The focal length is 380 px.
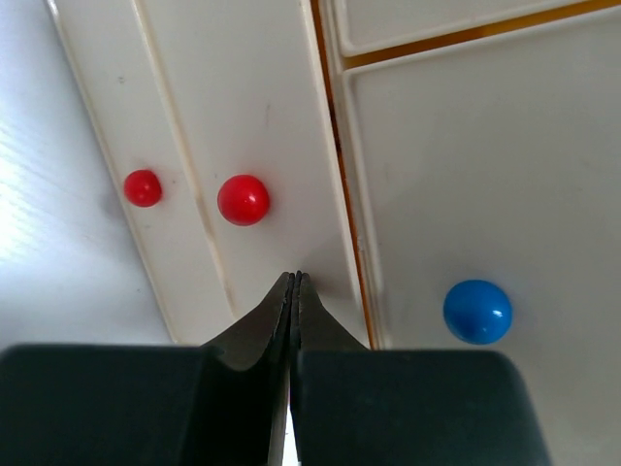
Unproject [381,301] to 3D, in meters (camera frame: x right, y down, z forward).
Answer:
(0.026, 0.023, 0.137)

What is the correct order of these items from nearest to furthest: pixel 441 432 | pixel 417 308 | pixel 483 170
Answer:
pixel 441 432 → pixel 483 170 → pixel 417 308

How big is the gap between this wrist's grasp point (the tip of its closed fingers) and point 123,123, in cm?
11.4

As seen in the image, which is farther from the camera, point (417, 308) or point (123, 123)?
point (123, 123)

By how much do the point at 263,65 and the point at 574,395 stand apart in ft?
0.45

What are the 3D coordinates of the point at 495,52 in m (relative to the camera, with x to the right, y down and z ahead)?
(0.043, -0.043, 0.087)

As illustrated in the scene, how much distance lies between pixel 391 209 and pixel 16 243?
0.18 metres

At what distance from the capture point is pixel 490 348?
0.12 meters

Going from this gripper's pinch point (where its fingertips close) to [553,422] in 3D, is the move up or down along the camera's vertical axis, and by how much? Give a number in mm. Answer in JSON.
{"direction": "down", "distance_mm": 41}

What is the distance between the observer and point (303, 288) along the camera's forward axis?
0.12 meters

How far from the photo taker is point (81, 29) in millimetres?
172

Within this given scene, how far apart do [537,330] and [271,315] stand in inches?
3.00

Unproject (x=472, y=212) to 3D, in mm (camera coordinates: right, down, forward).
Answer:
(45, -7, 106)

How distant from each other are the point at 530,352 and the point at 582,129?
2.57 inches

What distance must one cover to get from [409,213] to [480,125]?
0.107ft

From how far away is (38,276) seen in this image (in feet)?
0.63

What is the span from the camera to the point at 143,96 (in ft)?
0.53

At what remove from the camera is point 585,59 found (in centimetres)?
7.8

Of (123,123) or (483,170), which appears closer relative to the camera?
(483,170)

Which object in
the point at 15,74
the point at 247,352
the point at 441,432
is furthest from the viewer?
the point at 15,74

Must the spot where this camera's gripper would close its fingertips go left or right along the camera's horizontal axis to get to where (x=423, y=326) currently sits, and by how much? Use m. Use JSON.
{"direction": "right", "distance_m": 0.046}

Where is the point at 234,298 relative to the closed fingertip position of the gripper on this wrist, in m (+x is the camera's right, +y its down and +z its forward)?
(-0.031, 0.013, 0.037)

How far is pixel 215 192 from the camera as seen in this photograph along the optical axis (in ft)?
0.53

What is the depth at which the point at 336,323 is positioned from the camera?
0.09 meters

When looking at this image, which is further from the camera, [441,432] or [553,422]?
[553,422]

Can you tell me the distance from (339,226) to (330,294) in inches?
1.16

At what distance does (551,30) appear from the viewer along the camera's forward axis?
79mm
